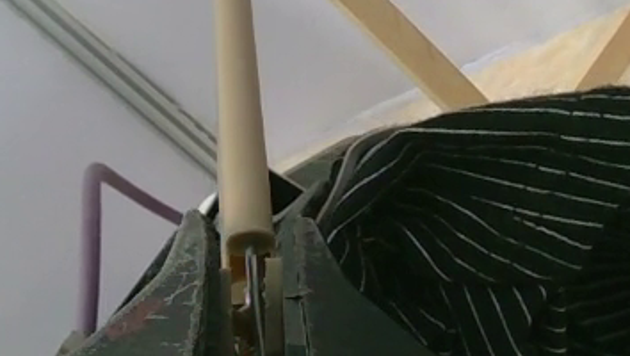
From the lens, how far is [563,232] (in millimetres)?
157

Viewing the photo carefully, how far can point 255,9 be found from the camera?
780 mm

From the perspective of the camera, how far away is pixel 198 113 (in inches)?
37.86

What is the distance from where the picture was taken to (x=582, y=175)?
15.5cm

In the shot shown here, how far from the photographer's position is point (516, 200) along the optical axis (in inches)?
6.35

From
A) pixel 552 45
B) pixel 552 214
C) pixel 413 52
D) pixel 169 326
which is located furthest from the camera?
pixel 552 45

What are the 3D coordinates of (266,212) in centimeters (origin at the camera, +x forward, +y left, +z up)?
(13.6, 0.9, -0.6)

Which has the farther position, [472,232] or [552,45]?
[552,45]

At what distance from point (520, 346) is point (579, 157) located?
0.040m

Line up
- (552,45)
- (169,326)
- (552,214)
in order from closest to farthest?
(169,326) < (552,214) < (552,45)

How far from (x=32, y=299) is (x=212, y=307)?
0.798 metres

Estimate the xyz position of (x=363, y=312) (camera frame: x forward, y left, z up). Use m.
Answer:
(0.096, -0.006, -0.016)

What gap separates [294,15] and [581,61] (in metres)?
0.293

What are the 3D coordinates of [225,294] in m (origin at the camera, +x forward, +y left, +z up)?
(0.101, 0.012, -0.015)

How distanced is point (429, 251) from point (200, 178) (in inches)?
33.18

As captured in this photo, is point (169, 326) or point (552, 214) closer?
point (169, 326)

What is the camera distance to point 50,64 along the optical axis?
0.905 meters

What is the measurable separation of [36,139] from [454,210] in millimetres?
793

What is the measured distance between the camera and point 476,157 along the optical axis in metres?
0.162

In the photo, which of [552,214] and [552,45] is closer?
[552,214]

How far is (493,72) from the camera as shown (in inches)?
26.65

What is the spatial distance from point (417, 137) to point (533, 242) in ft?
0.104

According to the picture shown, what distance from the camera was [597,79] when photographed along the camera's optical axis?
522 mm
